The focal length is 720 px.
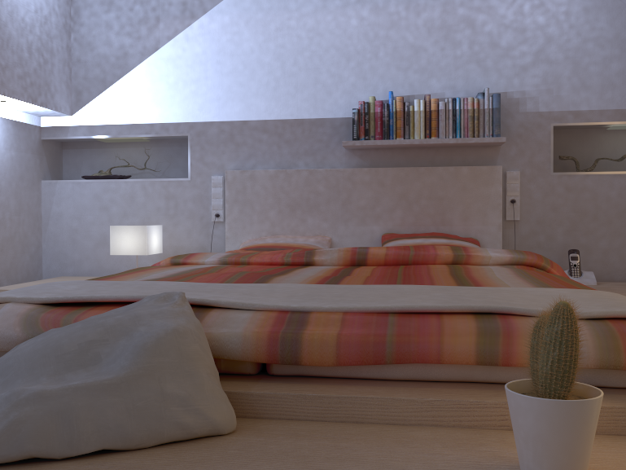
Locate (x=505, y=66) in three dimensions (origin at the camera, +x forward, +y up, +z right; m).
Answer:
(4.29, 0.99, 1.13)

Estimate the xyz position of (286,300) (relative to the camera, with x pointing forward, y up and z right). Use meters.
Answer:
(1.72, -0.16, -0.06)

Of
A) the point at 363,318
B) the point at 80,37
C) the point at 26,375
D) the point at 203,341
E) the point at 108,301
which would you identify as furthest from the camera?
the point at 80,37

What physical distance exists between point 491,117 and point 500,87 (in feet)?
0.96

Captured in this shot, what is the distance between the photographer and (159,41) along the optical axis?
457 centimetres

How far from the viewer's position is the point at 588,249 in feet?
14.0

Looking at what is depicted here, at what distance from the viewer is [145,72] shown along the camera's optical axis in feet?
15.1

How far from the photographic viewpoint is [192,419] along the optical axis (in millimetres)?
1283

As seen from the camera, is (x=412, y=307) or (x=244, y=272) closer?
(x=412, y=307)

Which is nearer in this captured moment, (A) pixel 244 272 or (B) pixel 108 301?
(B) pixel 108 301

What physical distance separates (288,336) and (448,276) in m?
1.14

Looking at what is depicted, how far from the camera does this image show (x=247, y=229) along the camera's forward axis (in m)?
4.42

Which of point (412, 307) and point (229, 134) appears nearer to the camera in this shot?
point (412, 307)

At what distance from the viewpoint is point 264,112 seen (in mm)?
4492

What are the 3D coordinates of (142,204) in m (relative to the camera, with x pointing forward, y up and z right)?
(4.62, 0.19, -1.10)

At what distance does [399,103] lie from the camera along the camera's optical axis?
417 cm

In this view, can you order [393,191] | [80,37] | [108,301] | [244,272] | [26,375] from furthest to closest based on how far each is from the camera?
[80,37] → [393,191] → [244,272] → [108,301] → [26,375]

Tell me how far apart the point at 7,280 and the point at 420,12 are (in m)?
2.97

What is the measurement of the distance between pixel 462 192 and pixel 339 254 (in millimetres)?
1233

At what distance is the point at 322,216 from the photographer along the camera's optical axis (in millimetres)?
4357

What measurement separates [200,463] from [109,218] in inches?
145

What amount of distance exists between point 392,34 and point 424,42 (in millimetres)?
196

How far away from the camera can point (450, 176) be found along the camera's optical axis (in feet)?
13.9
